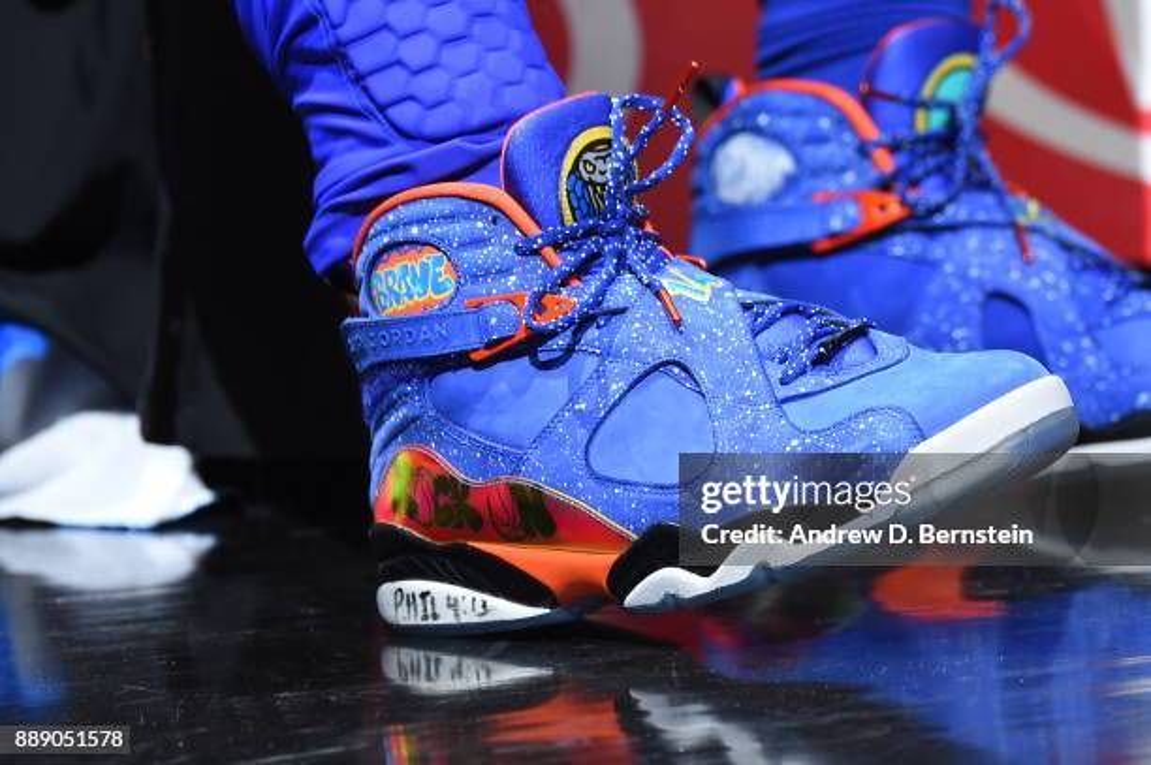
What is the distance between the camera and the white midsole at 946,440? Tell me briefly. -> Roughly 0.96 m from the viewpoint.
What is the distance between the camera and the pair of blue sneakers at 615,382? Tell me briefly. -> Roughly 1.00 m from the viewpoint.
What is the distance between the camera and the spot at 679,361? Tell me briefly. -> Roughly 1.00 m from the viewpoint.
